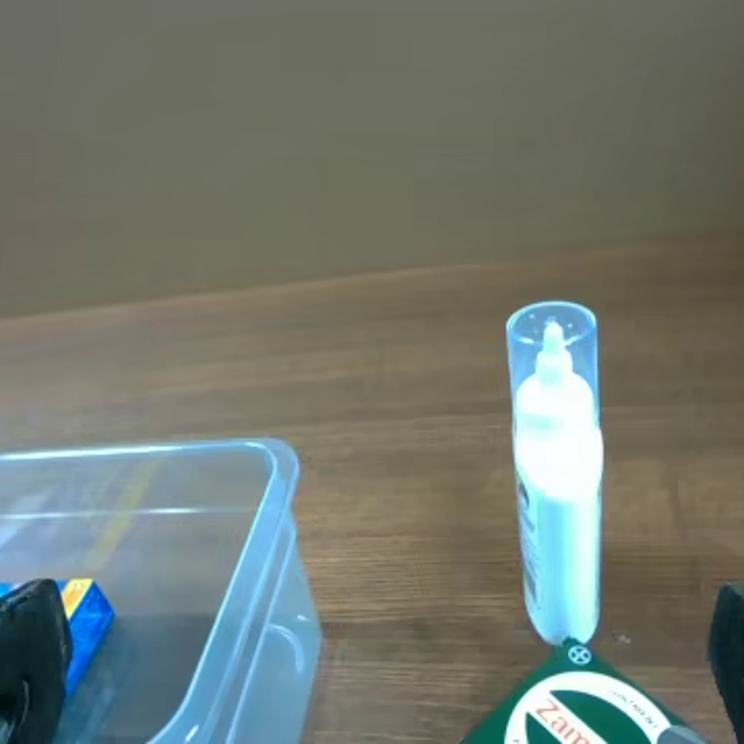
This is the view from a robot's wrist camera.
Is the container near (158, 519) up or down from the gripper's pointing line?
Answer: down
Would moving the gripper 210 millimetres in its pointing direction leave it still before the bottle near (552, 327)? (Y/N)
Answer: N
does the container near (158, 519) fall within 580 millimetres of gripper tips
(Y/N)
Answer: Y
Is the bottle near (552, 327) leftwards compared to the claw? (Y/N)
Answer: N
